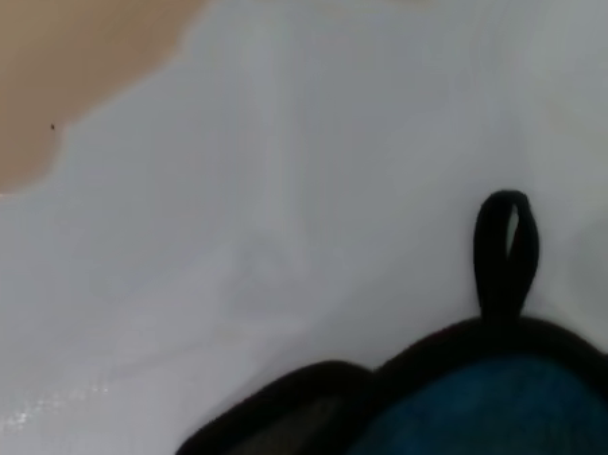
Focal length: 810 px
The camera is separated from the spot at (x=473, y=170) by 23 centimeters.
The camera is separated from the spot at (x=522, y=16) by 23 centimeters.
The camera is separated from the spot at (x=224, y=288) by 23 centimeters.
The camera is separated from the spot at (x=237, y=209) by 23 centimeters.
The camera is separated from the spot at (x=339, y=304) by 23 centimeters.
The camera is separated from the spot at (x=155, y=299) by 23 centimeters.
